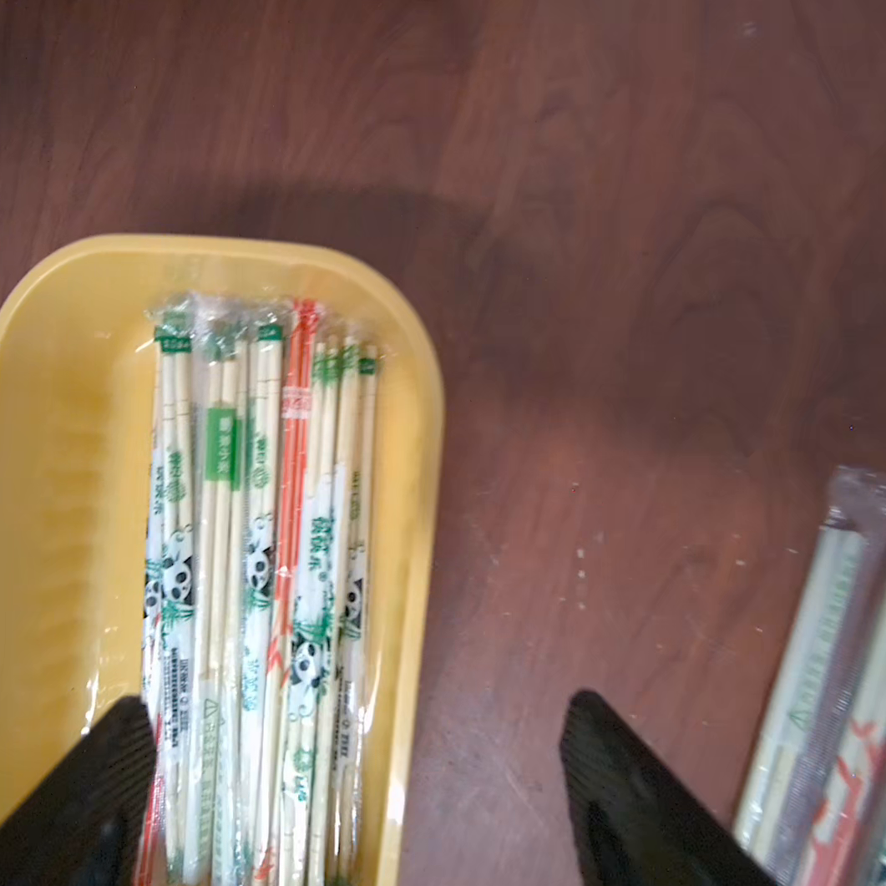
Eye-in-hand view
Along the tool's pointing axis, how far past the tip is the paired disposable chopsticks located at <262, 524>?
114mm in the pointing direction.
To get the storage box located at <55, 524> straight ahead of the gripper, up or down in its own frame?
For pointing at the storage box located at <55, 524>, the required vertical shift in the end effector's frame is down.
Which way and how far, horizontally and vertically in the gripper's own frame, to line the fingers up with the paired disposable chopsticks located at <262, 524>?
It's 42mm left and 46mm down in the gripper's frame.
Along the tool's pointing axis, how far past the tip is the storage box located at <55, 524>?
125mm in the pointing direction.
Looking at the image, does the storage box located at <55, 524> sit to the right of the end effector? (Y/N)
N.
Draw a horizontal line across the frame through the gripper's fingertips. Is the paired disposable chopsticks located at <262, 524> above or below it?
In the frame, the paired disposable chopsticks located at <262, 524> is above the gripper's fingertips.
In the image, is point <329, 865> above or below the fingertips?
Point <329, 865> appears below the fingertips in the image.
